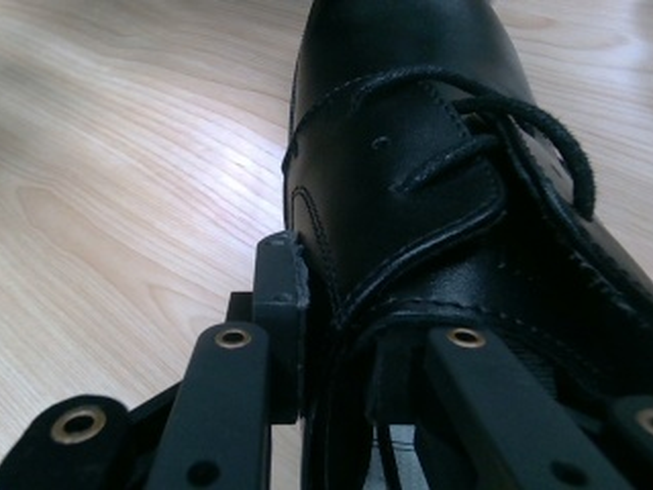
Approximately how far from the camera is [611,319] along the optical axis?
82mm

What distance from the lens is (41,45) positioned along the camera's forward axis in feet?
1.029

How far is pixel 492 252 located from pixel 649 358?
1.20 inches

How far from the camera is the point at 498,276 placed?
8.3cm

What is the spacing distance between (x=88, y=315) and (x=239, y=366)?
0.196 meters

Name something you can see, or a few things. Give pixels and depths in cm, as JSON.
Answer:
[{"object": "shoe", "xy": [407, 133], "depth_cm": 9.6}]

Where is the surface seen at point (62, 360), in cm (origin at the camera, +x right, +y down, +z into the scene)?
(-13.7, 6.0, 21.8)

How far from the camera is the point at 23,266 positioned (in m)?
0.244

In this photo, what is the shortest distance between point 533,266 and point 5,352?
26.2cm

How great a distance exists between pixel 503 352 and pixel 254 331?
0.128 ft

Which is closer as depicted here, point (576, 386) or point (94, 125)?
point (576, 386)

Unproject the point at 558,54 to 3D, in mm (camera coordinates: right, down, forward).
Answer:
(114, -95, 229)

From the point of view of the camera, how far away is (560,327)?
81mm

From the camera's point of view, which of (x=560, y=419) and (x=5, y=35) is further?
(x=5, y=35)

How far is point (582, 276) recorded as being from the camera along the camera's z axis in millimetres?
84

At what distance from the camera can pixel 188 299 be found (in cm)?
21.8

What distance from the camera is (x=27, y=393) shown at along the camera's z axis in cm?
21.5

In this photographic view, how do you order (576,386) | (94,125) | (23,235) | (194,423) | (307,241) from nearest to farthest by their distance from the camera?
(194,423)
(576,386)
(307,241)
(23,235)
(94,125)
